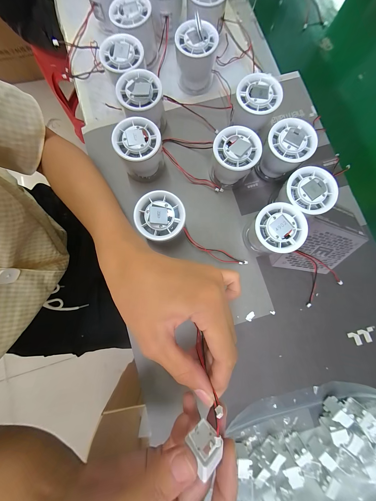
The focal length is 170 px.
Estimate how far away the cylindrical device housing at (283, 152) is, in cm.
22.8
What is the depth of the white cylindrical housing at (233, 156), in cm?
22.6
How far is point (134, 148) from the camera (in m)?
0.201
